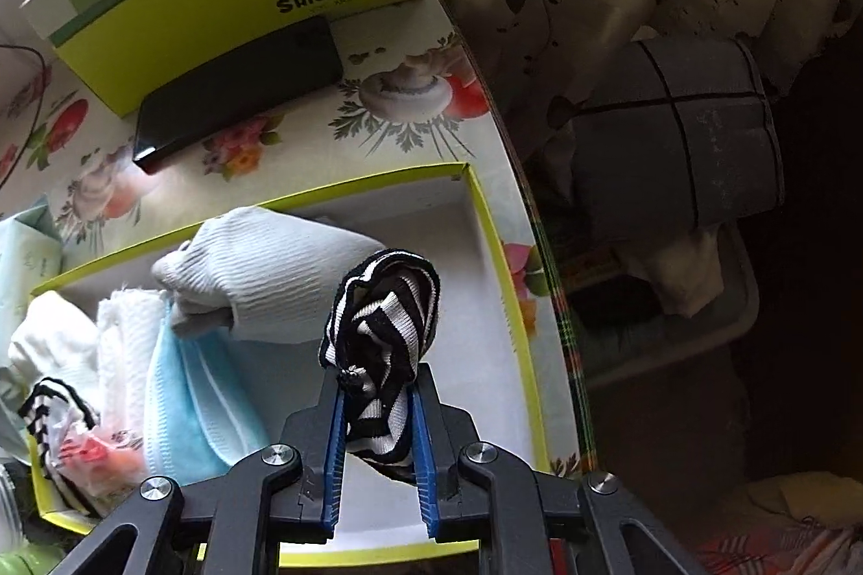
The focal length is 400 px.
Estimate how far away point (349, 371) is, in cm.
10.5
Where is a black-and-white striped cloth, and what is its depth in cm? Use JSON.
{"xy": [382, 317], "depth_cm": 10.5}
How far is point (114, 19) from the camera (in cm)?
19.2
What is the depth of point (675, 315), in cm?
41.4
